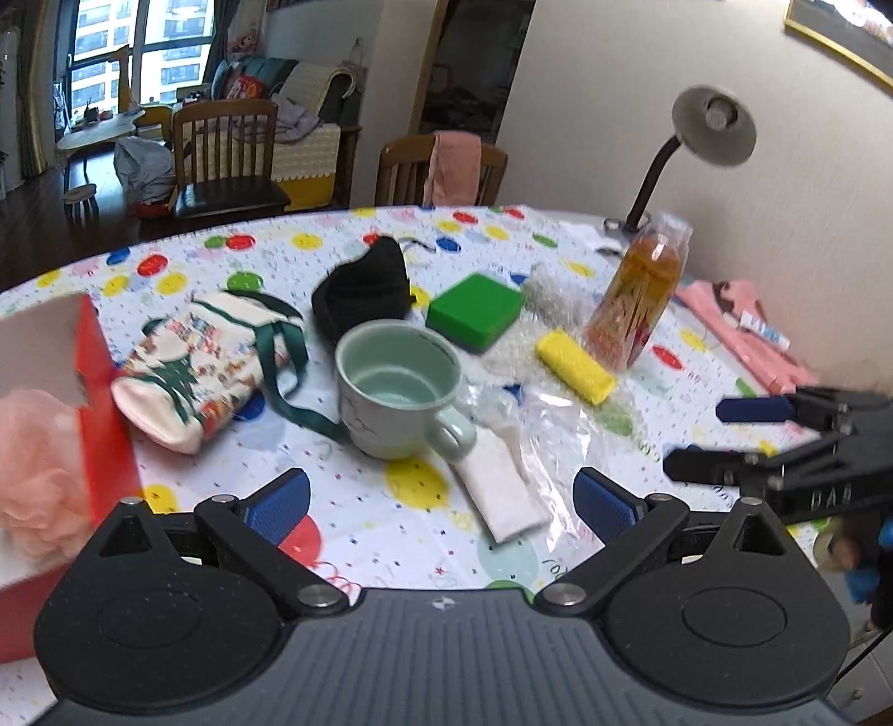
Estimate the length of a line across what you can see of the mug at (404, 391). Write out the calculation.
Actual span ~ 10.2 cm
Edges: (400, 321), (409, 455)
Span in the image = sqrt((409 - 400)**2 + (455 - 321)**2) = 134 px
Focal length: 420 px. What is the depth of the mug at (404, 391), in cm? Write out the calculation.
Depth = focal length * actual span / span in the image = 420 * 10.2 / 134 = 32.0 cm
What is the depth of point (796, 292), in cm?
63.6
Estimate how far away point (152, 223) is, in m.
1.877
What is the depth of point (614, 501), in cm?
10.5
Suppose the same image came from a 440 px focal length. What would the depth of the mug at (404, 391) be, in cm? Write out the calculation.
Depth = focal length * actual span / span in the image = 440 * 10.2 / 134 = 33.5 cm
